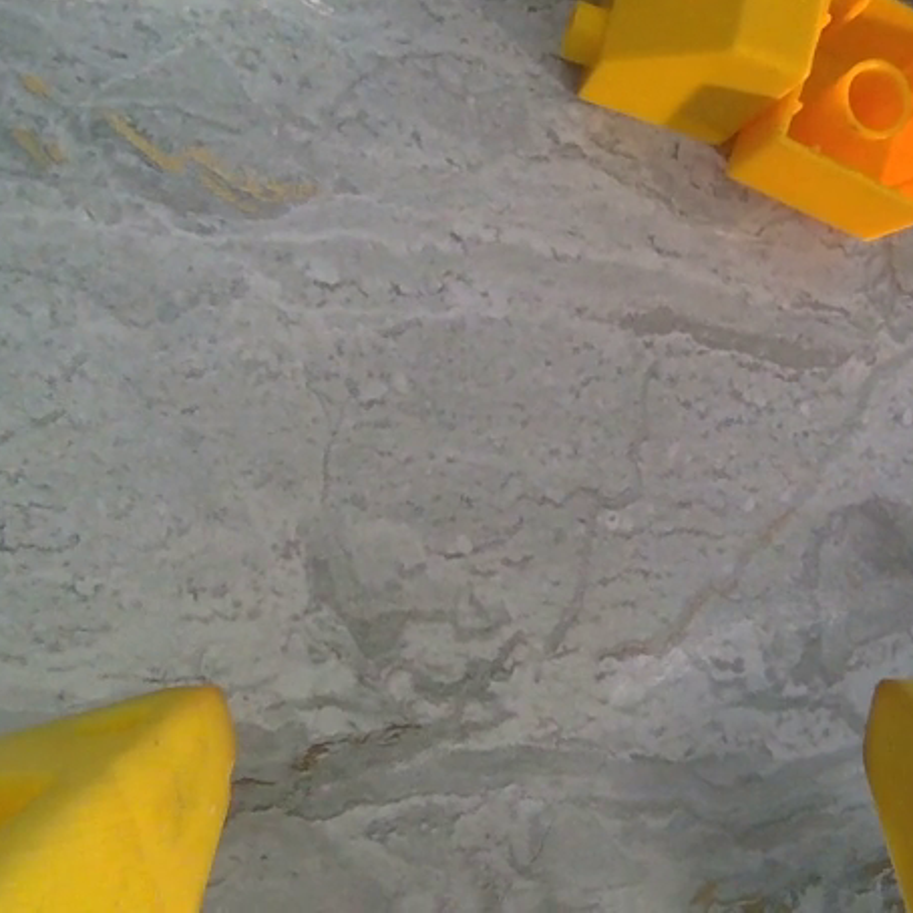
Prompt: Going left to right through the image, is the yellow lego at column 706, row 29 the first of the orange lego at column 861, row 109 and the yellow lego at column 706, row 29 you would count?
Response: Yes

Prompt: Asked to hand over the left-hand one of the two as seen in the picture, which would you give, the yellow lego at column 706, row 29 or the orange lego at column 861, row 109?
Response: The yellow lego

